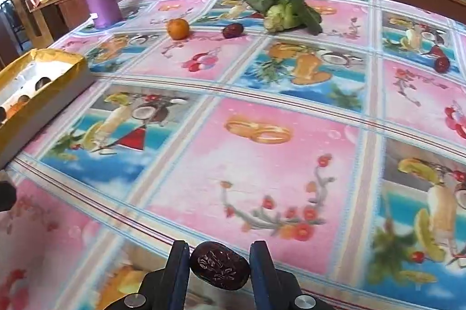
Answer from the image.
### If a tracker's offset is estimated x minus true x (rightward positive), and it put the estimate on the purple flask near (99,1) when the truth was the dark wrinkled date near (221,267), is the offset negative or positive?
negative

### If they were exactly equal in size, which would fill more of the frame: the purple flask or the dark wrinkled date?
the dark wrinkled date

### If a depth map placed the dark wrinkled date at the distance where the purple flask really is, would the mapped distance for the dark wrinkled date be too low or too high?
too high

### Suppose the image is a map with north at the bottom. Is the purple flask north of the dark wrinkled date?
no

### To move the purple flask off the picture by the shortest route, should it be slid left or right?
left

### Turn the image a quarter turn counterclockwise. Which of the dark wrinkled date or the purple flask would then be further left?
the purple flask

